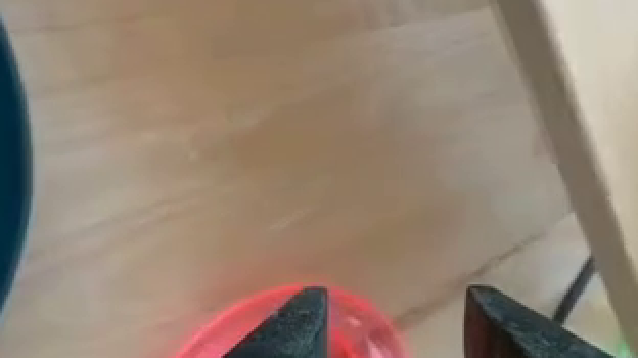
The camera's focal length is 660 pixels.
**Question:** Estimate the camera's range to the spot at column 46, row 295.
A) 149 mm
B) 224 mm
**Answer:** B) 224 mm

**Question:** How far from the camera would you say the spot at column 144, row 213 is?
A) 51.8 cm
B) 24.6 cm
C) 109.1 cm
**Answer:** B) 24.6 cm

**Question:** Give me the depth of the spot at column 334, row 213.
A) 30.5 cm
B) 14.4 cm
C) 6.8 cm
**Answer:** A) 30.5 cm

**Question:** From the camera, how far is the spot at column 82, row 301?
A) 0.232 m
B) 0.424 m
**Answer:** A) 0.232 m

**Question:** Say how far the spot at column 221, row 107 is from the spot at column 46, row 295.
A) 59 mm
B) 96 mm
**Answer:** B) 96 mm

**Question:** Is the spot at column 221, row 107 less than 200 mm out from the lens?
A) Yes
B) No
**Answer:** B) No

